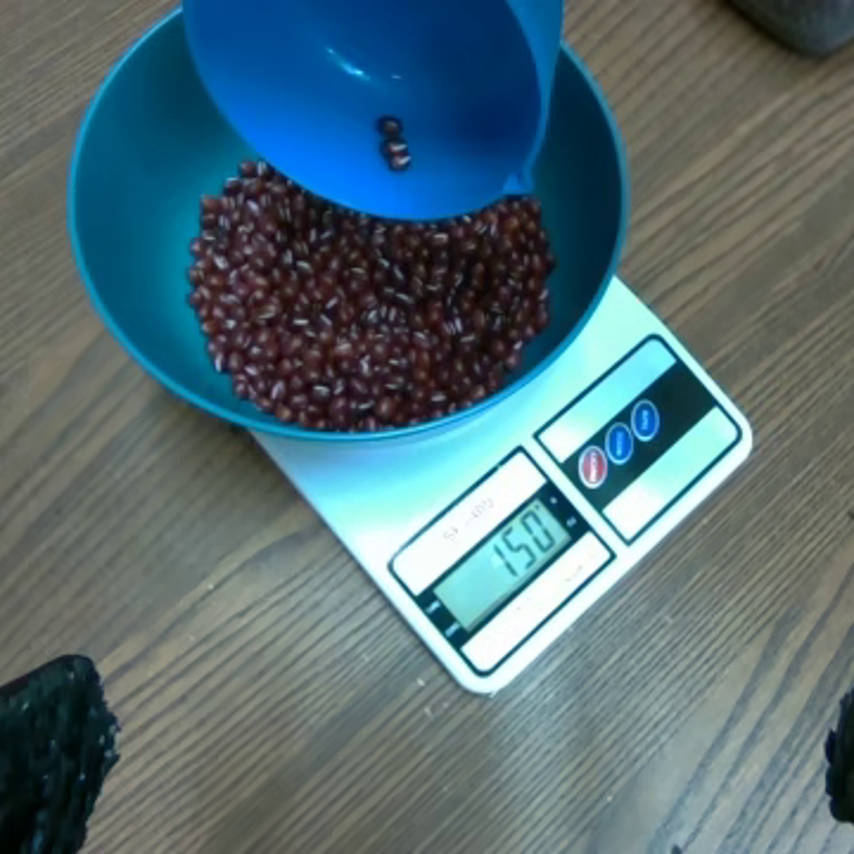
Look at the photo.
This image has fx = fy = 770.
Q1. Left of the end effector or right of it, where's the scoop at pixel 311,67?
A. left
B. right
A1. A

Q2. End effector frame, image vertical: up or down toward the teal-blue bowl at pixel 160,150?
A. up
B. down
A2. A

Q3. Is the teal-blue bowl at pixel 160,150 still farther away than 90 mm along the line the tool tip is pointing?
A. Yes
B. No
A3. A

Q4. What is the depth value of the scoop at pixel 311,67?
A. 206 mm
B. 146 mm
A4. A

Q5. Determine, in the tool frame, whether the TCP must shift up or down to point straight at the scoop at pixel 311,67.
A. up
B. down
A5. A

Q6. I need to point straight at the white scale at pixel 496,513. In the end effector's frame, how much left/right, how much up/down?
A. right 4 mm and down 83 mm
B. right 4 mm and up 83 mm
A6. A

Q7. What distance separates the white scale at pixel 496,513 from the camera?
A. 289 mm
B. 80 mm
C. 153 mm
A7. A

